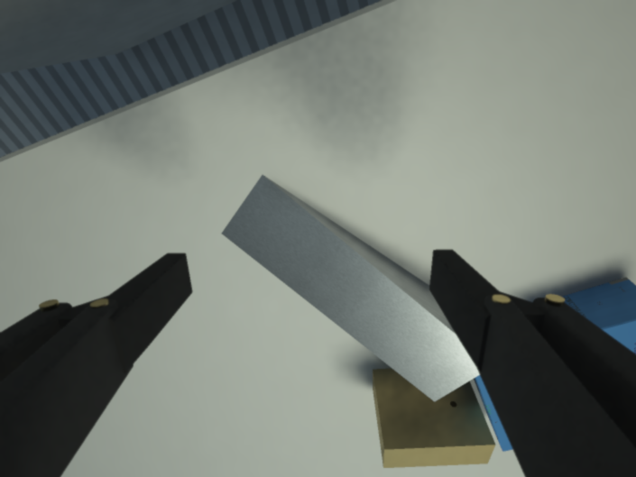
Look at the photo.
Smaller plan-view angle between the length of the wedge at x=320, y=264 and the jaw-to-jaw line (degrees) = 39
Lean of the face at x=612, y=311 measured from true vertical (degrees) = 0
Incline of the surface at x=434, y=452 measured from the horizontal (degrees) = 1
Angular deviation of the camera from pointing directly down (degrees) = 33
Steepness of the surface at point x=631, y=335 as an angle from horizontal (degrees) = 0
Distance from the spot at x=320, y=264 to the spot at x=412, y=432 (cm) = 15.7
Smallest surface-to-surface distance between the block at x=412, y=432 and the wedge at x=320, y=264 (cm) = 3.1
